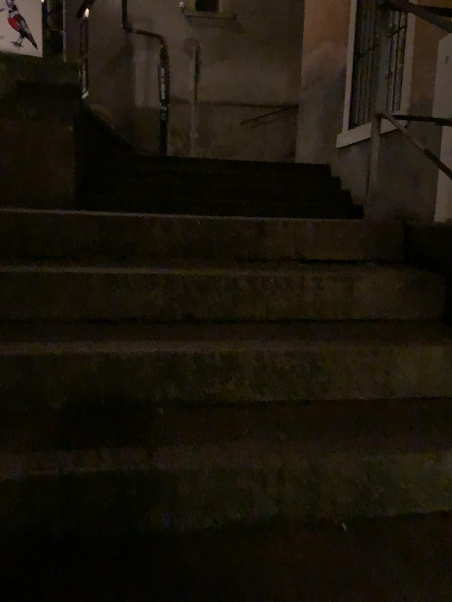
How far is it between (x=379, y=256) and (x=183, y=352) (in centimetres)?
106

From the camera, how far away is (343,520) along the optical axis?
1188 millimetres

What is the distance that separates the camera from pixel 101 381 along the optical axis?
1.34 m

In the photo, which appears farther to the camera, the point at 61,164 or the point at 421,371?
the point at 61,164

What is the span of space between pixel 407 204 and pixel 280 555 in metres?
3.43

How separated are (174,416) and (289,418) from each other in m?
0.31

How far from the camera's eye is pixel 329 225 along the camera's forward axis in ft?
6.95

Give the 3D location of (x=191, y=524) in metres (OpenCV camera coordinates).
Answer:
(-0.08, 0.51, 1.11)

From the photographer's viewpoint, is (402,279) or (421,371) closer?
(421,371)

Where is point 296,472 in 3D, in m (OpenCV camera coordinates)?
(0.16, 0.41, 1.13)

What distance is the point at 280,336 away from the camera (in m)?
1.55

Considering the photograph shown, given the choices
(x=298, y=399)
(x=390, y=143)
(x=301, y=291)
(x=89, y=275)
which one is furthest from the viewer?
(x=390, y=143)

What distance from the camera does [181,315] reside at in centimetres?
165

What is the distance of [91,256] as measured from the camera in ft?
5.94

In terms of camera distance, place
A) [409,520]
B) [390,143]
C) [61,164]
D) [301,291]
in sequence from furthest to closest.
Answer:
[390,143]
[61,164]
[301,291]
[409,520]

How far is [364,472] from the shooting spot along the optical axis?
1.17 metres

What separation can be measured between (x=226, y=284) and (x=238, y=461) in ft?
2.28

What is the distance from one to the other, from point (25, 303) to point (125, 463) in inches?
28.1

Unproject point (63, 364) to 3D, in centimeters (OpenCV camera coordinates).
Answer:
(-43, 19, 132)

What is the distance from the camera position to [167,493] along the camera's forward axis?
3.59 feet

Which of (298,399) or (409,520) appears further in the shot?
(298,399)

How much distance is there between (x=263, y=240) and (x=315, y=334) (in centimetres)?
57

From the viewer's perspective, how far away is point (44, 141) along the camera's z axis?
3146 mm
